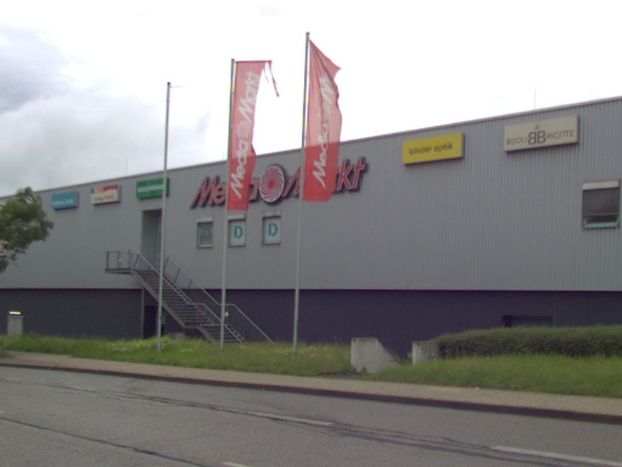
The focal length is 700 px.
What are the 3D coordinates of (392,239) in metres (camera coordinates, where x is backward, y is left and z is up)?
(-31.86, -3.75, -0.29)

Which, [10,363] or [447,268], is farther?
[447,268]

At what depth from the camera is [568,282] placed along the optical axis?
26.3 metres

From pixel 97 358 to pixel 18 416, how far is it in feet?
52.7

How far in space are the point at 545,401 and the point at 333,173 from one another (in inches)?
401

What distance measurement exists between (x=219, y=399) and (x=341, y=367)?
645 cm

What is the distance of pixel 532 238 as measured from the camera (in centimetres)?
2743

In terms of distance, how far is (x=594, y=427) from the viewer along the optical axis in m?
10.6

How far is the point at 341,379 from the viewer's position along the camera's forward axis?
19354mm

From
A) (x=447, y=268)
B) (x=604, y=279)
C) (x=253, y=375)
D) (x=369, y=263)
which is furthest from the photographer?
(x=369, y=263)

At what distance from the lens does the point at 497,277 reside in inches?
1112

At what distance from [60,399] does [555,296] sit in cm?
1920

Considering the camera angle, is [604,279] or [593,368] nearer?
[593,368]

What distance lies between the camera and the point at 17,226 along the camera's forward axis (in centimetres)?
3314

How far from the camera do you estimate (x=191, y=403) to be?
14243mm

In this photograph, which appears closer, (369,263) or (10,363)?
(10,363)

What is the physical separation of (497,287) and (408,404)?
599 inches

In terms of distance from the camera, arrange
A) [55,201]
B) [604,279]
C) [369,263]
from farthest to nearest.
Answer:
[55,201] → [369,263] → [604,279]

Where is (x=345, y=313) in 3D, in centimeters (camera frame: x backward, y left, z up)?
(-3365, -167, -373)

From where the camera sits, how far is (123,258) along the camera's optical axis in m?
45.7

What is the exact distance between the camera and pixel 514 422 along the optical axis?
1128 centimetres

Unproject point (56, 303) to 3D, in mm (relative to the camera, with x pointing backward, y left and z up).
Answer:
(-50926, 17989, -4885)

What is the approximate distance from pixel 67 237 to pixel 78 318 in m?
5.54
